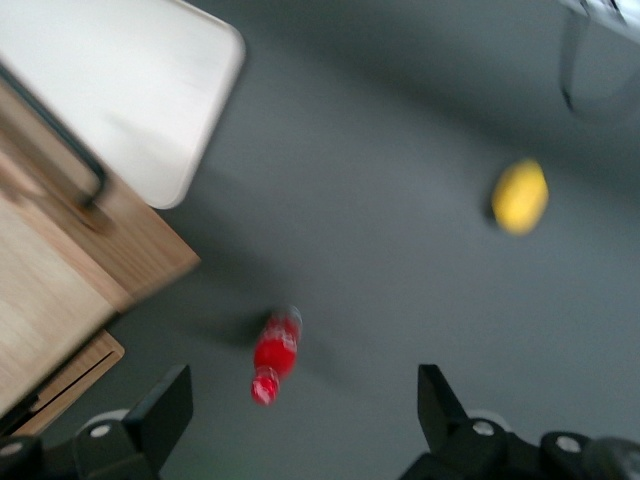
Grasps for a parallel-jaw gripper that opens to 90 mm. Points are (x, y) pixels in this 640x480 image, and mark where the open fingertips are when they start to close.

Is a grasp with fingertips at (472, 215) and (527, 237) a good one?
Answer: No

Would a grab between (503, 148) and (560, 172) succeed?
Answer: No

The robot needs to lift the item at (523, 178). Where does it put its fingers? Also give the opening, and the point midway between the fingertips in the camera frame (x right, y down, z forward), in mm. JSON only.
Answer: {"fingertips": [[494, 180], [539, 213]], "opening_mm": 82, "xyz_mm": [271, -62, 541]}

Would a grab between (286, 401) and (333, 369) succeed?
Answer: No

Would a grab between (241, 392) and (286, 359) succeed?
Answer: Yes

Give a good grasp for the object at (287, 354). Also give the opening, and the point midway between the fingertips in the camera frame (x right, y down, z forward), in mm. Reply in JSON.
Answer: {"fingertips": [[239, 376], [293, 369]], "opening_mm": 62, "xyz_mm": [-66, 150, 434]}

